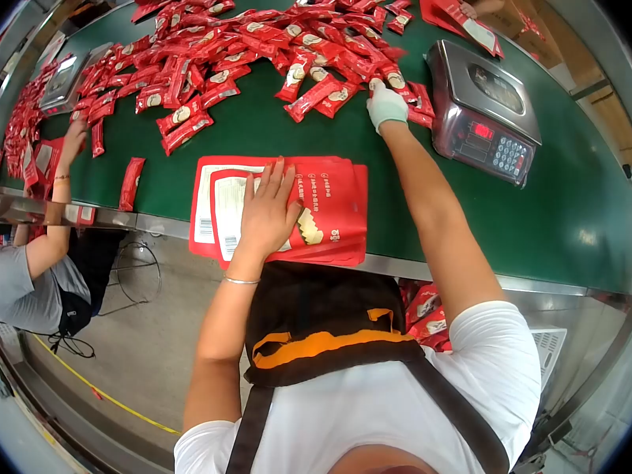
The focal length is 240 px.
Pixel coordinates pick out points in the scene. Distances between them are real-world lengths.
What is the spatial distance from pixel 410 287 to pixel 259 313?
0.43 m

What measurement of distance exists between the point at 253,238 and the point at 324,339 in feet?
0.64

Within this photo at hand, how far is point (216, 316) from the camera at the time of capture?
0.35 metres

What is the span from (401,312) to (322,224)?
315 mm

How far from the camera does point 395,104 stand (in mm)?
423

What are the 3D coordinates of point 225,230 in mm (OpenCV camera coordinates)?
(-174, -12, 443)

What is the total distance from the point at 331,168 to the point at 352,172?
1.74 inches

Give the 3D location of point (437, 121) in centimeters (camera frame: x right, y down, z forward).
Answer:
(28.3, -26.7, 46.4)

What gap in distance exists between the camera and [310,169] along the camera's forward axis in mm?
451

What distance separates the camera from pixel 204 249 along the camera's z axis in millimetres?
459

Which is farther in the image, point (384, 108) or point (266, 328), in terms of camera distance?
point (266, 328)

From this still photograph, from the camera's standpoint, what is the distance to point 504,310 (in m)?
0.18

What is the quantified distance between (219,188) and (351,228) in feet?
0.86

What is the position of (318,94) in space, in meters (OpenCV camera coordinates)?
(0.007, -0.308, 0.461)

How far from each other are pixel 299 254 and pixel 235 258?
126 millimetres

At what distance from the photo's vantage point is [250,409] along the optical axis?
21.0cm

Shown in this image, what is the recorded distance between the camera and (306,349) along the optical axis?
287 millimetres

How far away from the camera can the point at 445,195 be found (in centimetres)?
31.5

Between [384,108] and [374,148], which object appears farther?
[374,148]

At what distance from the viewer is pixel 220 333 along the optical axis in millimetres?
340
